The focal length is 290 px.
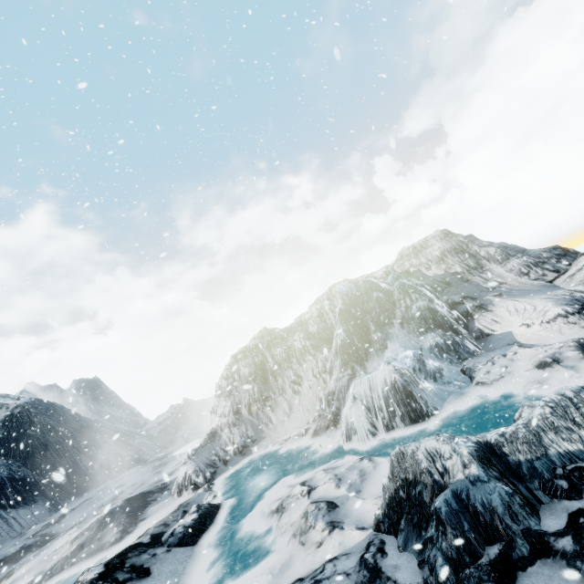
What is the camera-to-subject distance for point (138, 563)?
22.0 ft

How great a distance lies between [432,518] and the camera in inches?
146

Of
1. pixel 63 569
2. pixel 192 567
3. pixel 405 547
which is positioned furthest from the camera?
pixel 63 569

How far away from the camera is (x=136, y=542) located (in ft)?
26.8

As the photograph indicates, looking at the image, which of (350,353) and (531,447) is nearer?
(531,447)

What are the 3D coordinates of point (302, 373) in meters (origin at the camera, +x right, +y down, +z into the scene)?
(0.57, 4.45, 15.91)

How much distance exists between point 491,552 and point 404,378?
5.74 meters

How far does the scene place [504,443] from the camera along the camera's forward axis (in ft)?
12.3

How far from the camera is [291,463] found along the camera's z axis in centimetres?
1003

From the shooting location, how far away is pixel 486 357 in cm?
970

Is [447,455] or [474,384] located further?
[474,384]

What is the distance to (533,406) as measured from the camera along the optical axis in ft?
13.5

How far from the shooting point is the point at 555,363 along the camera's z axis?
695cm

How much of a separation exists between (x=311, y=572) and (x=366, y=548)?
1.01m

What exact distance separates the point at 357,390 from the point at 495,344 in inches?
208

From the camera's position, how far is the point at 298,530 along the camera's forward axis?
560 cm

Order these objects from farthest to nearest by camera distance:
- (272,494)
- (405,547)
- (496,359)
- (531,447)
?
(496,359)
(272,494)
(405,547)
(531,447)

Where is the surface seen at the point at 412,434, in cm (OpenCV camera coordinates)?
(317, 374, 765)

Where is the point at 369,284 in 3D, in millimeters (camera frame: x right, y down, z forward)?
(4332, -436, 16406)

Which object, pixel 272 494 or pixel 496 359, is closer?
pixel 272 494

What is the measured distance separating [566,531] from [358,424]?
20.3 feet

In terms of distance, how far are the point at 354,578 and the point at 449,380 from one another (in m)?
6.57

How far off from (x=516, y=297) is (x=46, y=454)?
36.1m
